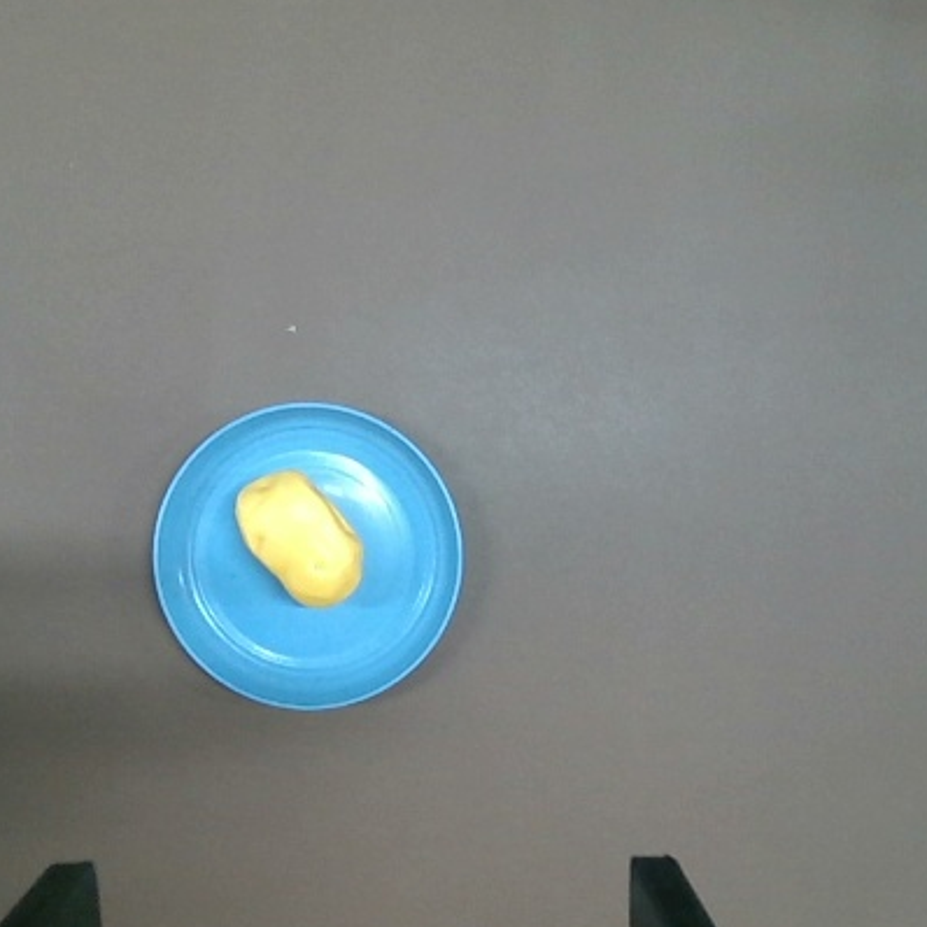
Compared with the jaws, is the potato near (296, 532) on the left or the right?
left
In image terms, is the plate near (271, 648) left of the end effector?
yes
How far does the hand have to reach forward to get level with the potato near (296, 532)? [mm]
385 mm
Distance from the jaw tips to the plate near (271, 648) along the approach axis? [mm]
425 mm
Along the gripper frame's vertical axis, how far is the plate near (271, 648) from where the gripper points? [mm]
down by 57 mm
